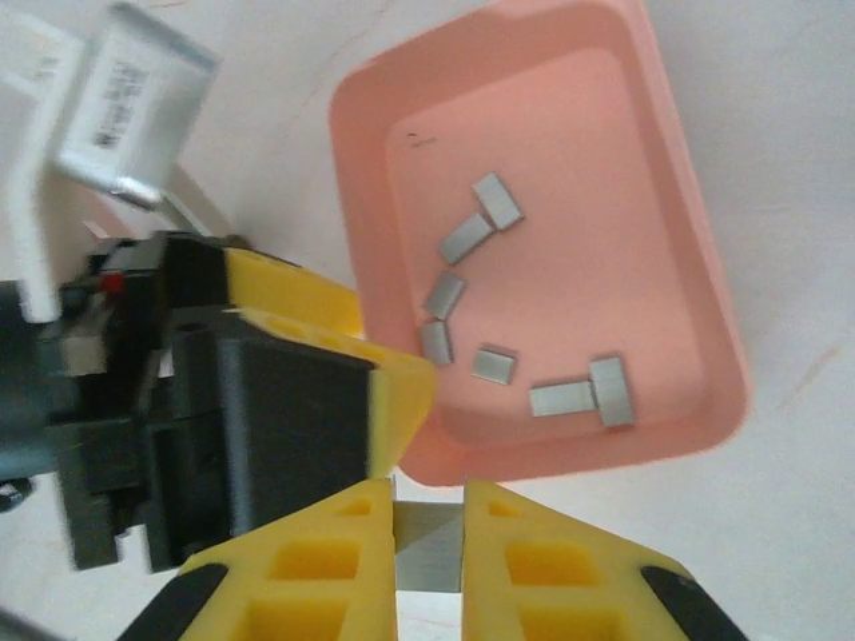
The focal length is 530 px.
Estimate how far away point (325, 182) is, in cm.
28.0
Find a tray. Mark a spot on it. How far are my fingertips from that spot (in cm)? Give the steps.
Where the fingertips would meet: pixel (432, 508), depth ≈ 9.4 cm
Tray: pixel (601, 160), depth ≈ 22.5 cm
Forward = object depth - fingertip depth = 22.5 - 9.4 = 13.1 cm
Right of the fingertips ≈ 7.5 cm
Down from the fingertips ≈ -10.2 cm
Total distance = √(forward² + right² + down²) = √(13.1² + 7.5² + (-10.2)²) = 18.2 cm
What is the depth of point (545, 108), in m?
0.235
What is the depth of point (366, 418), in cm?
12.9
